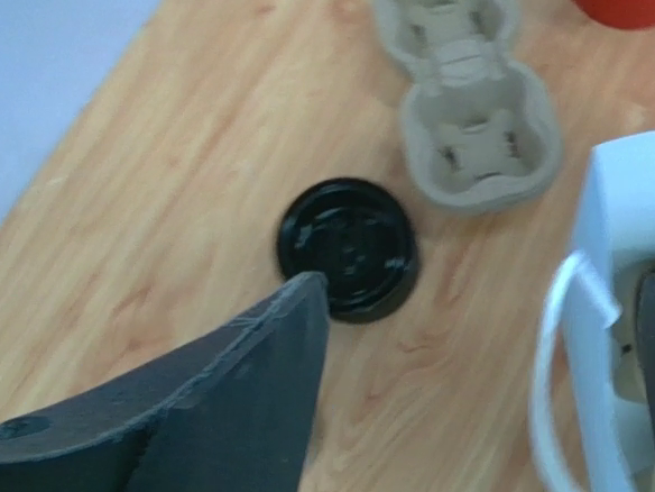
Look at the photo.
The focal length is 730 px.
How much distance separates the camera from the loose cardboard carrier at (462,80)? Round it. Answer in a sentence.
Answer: The camera is 50 centimetres from the loose cardboard carrier at (462,80).
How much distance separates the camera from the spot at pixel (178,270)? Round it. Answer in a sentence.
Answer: The camera is 59 centimetres from the spot at pixel (178,270).
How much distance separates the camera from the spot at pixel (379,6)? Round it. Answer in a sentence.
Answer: The camera is 53 centimetres from the spot at pixel (379,6).
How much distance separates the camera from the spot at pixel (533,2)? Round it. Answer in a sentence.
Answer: The camera is 57 centimetres from the spot at pixel (533,2).
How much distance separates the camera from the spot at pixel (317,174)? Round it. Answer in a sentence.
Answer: The camera is 58 centimetres from the spot at pixel (317,174).
